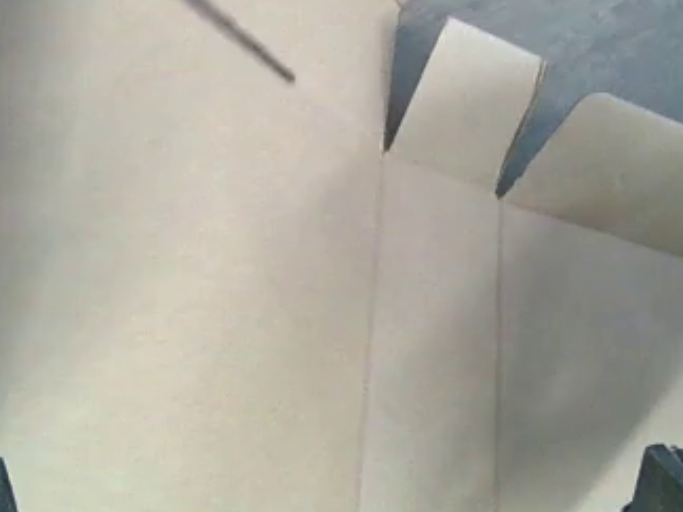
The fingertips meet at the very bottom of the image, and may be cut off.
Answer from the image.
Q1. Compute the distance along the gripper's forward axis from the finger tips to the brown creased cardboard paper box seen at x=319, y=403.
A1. The brown creased cardboard paper box seen at x=319, y=403 lies ahead of the gripper tips, along the gripper axis, by 0.150 metres.

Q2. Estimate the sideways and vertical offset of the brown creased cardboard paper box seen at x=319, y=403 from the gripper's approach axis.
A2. To line the gripper up with the brown creased cardboard paper box seen at x=319, y=403 in its own frame, it should move 0.001 metres left and 0.105 metres down.

